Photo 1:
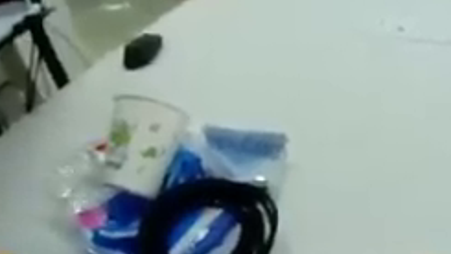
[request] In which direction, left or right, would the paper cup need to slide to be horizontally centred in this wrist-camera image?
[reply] right
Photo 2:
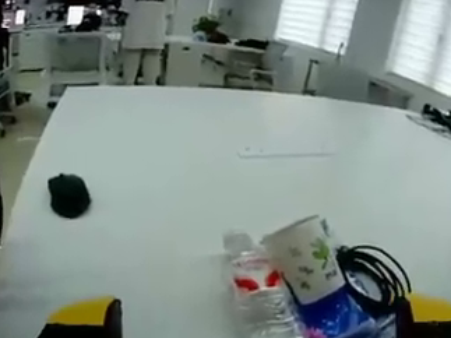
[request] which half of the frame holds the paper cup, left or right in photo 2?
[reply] right
